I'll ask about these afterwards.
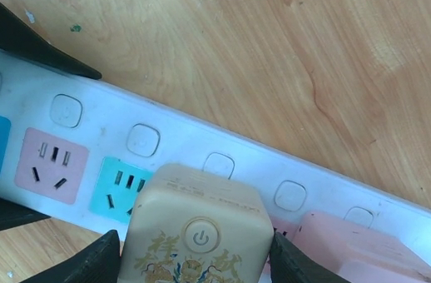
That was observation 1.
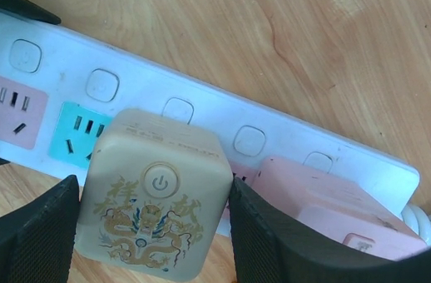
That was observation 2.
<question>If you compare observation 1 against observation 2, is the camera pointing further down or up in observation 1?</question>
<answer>up</answer>
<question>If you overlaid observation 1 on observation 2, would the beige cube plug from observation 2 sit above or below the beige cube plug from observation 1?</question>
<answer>above</answer>
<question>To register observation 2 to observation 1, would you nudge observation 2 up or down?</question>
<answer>down</answer>
